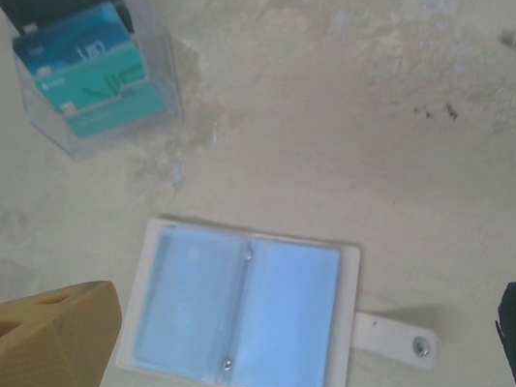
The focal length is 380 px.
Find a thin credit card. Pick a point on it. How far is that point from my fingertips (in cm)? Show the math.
Where the fingertips would meet: pixel (310, 300), depth ≈ 9.4 cm
Thin credit card: pixel (82, 37), depth ≈ 29.2 cm
Forward = object depth - fingertip depth = 29.2 - 9.4 = 19.8 cm
Right of the fingertips ≈ -17.4 cm
Down from the fingertips ≈ -13.1 cm
Straight-line distance = √(forward² + right² + down²) = √(19.8² + (-17.4)² + (-13.1)²) = 29.4 cm
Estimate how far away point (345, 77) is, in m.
0.30
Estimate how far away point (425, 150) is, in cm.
27.3
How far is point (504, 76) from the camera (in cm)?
27.7
